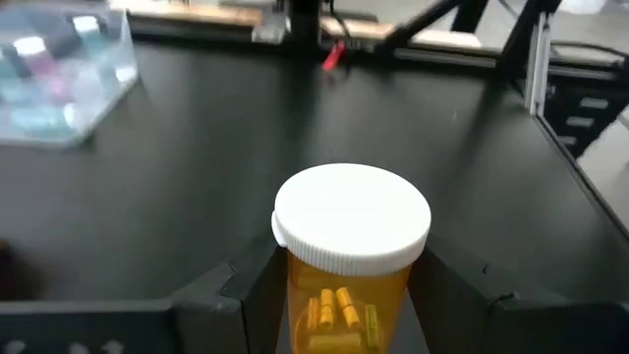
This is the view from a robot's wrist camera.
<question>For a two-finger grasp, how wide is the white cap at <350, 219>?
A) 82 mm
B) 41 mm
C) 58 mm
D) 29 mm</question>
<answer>B</answer>
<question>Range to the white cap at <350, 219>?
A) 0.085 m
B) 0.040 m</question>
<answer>A</answer>
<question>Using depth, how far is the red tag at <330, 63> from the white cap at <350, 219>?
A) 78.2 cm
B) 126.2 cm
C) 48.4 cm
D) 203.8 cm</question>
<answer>C</answer>
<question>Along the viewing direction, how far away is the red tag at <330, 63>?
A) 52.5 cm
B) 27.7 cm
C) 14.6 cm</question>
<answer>A</answer>
